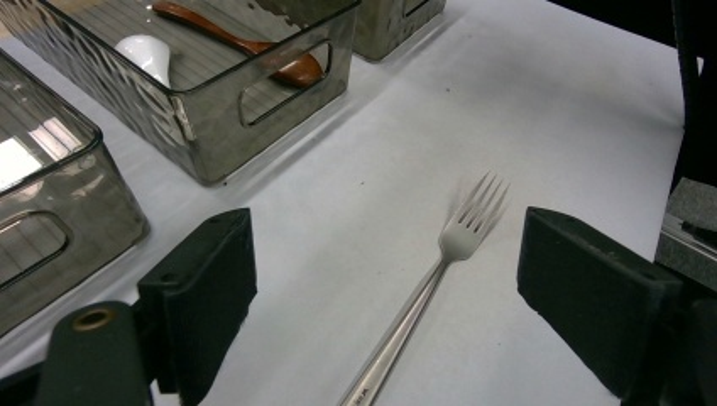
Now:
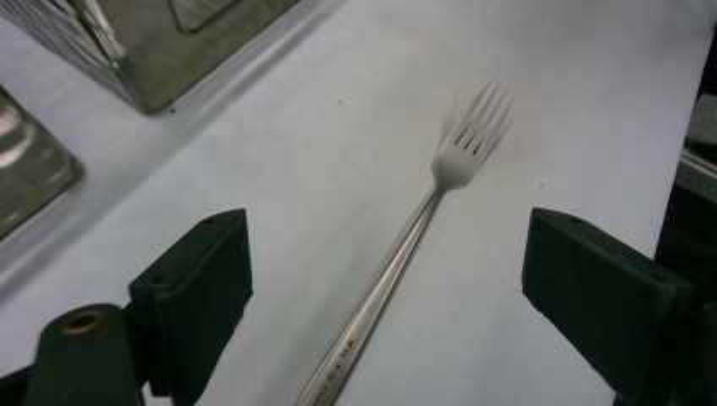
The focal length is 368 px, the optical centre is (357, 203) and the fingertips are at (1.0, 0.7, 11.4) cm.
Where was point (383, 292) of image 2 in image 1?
[394, 347]
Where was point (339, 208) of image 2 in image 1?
[358, 273]
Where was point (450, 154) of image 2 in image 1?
[454, 231]
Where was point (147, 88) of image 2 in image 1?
[209, 165]
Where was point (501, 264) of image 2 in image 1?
[498, 329]
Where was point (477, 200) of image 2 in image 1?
[477, 272]
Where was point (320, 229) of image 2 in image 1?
[342, 289]
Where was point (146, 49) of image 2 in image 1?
[213, 136]
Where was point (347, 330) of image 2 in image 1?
[362, 380]
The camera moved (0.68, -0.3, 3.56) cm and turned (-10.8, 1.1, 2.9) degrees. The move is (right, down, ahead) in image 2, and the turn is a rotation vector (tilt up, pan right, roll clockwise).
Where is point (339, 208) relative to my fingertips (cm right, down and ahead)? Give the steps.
Same point in image 1: (358, 273)
Lens distortion: small
With the camera's turn undone = (358, 273) rotated by (10.8, -1.1, -2.9) degrees = (353, 203)
Disparity in x = 353 - 339 = 14 px
Pixels from centre = 353 - 357 = -4 px
Depth = (focal length × move right - pixels from centre × move ahead) / disparity = (368 × 0.68 - (-4) × 3.56) / 14 = (250.24 - (-14.24)) / 14 = 264.48 / 14 = 18.9 cm
Right of the camera = (x - centre x) × depth / focal length = (339 - 357) × 18.9 / 368 = -0.9 cm
Down from the camera = (y - centre y) × depth / focal length = (208 - 203) × 18.9 / 368 = 0.3 cm
Offset = (right, down, depth) - fingertips = (-0.9, 0.3, 18.9) - (1.0, 0.7, 11.4) = (-1.9, -0.4, 7.5) cm
If I closed now, would that point be between the fingertips? no
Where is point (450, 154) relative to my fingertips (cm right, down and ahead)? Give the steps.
Same point in image 1: (454, 231)
Lens distortion: small
With the camera's turn undone = (454, 231) rotated by (10.8, -1.1, -2.9) degrees = (446, 157)
Disparity in x = 446 - 450 = -4 px, too small to triangulate
Depth ≈ 20.8 cm
Right of the camera = (x - centre x) × depth / focal length = (450 - 357) × 20.8 / 368 = 5.3 cm
Down from the camera = (y - centre y) × depth / focal length = (154 - 203) × 20.8 / 368 = -2.8 cm
Offset = (right, down, depth) - fingertips = (5.3, -2.8, 20.8) - (1.0, 0.7, 11.4) = (4.3, -3.5, 9.4) cm
If I closed now, would that point be between the fingertips? no
